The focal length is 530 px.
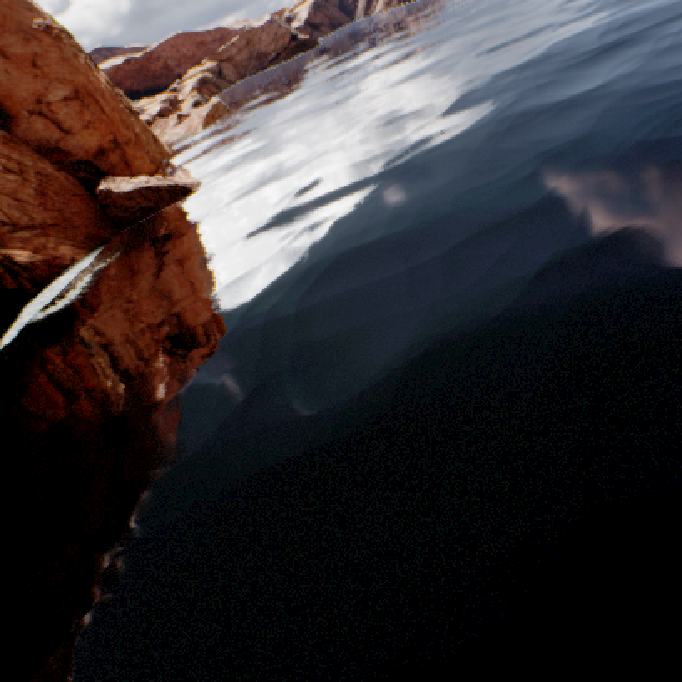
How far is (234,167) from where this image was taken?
36827 mm

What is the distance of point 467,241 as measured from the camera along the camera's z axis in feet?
49.6

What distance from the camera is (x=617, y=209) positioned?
43.0ft

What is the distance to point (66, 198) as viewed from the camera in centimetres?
3373

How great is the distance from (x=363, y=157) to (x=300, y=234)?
7.76 m

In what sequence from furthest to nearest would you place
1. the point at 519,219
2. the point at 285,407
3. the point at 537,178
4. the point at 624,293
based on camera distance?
the point at 537,178 → the point at 519,219 → the point at 285,407 → the point at 624,293

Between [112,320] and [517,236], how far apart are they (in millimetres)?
15693

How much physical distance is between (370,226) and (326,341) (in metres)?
6.60

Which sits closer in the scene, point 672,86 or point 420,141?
point 672,86

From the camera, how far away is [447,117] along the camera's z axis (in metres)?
26.5

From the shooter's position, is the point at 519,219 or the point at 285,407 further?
the point at 519,219

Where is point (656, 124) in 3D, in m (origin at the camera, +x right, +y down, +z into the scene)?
(10.34, -7.09, 16.07)

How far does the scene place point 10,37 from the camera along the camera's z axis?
127 feet

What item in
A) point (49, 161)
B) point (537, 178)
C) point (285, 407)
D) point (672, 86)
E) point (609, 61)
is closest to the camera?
point (285, 407)

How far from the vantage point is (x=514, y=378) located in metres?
9.96

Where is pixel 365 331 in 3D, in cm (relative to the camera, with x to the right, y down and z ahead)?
(67, -25, 1359)

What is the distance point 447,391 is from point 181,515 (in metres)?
5.70

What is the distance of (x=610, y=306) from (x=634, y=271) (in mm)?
1302

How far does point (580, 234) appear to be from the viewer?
1290 cm

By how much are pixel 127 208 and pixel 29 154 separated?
6.41 metres

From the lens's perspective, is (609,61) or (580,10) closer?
(609,61)

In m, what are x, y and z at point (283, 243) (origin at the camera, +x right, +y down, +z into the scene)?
(-2.16, -3.87, 21.18)

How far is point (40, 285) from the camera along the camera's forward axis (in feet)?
95.7
